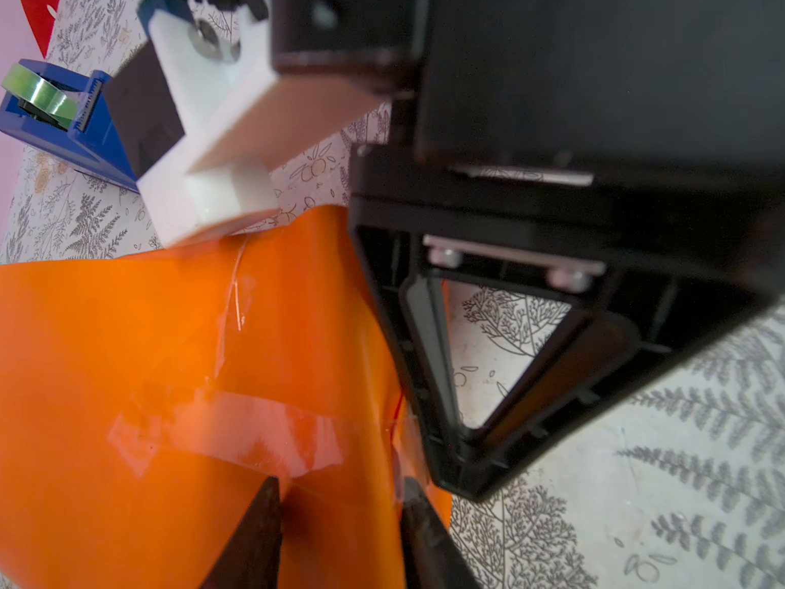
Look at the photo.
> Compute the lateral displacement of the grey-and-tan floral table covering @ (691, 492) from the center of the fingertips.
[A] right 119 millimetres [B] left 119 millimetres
A
